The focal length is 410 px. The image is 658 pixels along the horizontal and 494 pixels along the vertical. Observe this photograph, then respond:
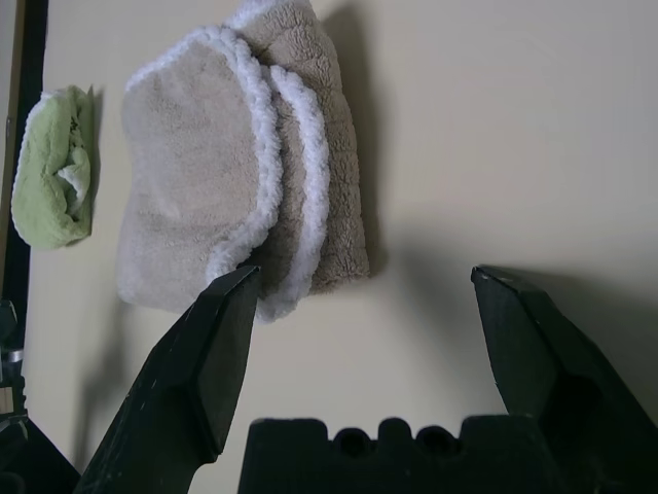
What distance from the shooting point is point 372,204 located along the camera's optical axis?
164 mm

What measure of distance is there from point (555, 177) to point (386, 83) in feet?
0.25

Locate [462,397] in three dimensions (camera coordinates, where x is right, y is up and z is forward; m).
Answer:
(0.045, -0.049, 0.132)

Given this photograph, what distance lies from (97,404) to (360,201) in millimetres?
361

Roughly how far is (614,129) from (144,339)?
318 millimetres

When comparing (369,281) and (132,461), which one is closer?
(132,461)

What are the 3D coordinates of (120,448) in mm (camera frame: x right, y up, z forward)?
(-32, -31, 63)

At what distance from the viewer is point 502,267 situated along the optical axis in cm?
12.6

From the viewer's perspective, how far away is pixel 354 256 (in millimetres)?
155

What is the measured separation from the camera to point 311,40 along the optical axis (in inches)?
5.91

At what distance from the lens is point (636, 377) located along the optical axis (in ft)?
0.34

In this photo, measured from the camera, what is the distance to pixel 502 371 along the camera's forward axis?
10.1 centimetres

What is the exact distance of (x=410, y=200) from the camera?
0.496ft

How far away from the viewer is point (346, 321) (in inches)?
6.68

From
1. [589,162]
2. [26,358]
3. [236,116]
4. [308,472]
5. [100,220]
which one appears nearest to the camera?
[308,472]

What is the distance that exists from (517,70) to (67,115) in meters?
0.44

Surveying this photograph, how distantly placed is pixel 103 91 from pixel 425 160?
428 millimetres

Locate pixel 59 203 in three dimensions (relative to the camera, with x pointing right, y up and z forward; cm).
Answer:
(-27.0, 4.5, 40.8)

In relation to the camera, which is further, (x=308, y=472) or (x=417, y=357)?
(x=417, y=357)

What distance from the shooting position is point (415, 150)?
0.15 meters

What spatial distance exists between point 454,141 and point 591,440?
0.10 meters

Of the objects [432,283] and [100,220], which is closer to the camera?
[432,283]

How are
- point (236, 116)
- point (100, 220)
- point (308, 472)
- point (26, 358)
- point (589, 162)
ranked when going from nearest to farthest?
point (308, 472), point (589, 162), point (236, 116), point (100, 220), point (26, 358)
